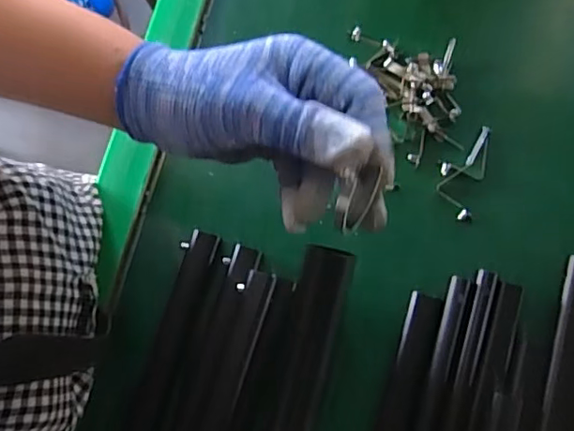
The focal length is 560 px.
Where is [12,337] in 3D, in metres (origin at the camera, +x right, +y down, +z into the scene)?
(-0.155, 0.069, 0.315)

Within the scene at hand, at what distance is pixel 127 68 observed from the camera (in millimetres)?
275

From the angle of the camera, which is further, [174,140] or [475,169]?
[475,169]

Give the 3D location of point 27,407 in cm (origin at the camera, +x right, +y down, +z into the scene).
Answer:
(-15.2, 11.2, 32.5)

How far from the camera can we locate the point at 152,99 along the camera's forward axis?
274 mm

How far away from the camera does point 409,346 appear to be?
421mm

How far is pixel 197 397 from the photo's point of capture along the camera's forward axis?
16.69 inches

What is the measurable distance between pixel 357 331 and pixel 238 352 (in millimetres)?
94

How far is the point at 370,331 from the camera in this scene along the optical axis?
16.99 inches

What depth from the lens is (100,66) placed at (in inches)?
11.48

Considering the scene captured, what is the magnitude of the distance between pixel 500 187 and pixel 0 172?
0.367m

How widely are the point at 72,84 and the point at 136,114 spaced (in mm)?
48

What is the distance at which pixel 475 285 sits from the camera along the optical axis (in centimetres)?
41.1

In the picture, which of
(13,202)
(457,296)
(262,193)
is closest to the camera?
(13,202)

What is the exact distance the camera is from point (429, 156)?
1.501ft

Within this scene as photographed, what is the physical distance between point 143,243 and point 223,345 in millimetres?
236

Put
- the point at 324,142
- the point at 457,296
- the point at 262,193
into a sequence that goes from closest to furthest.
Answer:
1. the point at 324,142
2. the point at 457,296
3. the point at 262,193

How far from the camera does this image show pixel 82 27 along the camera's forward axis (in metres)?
0.289

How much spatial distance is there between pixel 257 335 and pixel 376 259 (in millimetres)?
113

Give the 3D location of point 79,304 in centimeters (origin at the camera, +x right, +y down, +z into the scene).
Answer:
(-14.2, 6.1, 38.1)

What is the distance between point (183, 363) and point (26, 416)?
13.0 centimetres

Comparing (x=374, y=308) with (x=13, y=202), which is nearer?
(x=13, y=202)

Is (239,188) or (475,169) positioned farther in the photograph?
(239,188)
